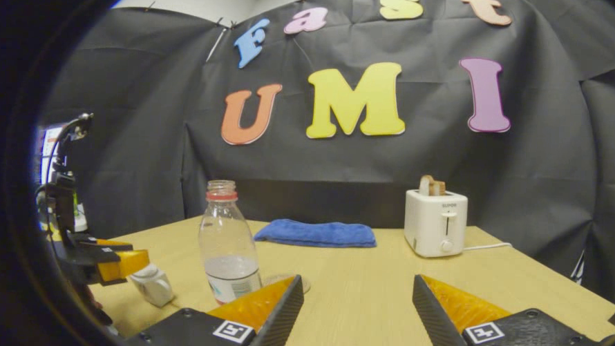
What depth does the camera see the bottle @ (229, 248) at? A rough figure will do. Answer: 183 millimetres.
How far does the spot at (528, 252) sit from the spot at (370, 41)? A rough figure will do. Answer: I get 996 millimetres.
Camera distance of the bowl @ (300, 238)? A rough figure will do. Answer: I can't spot any bowl.
Tell me whether the spot at (427, 181) is closer to the camera than the spot at (397, 222). True or false? Answer: True
Give a pixel on a white toaster, and its distance along the optical axis in mm. Answer: (436, 222), 391 millimetres
